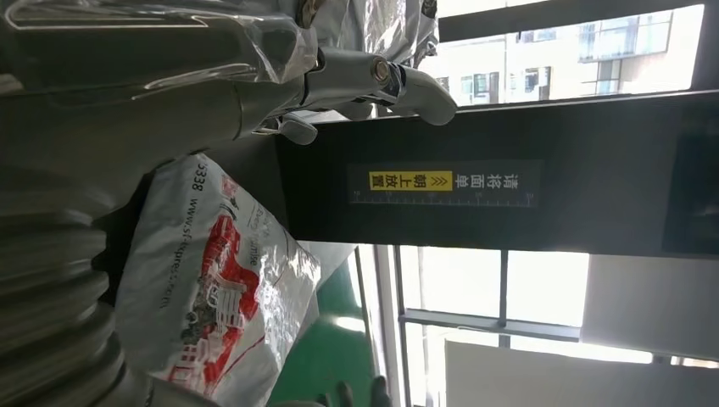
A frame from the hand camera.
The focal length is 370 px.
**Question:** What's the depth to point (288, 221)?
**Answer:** Roughly 46.7 cm from the viewpoint.

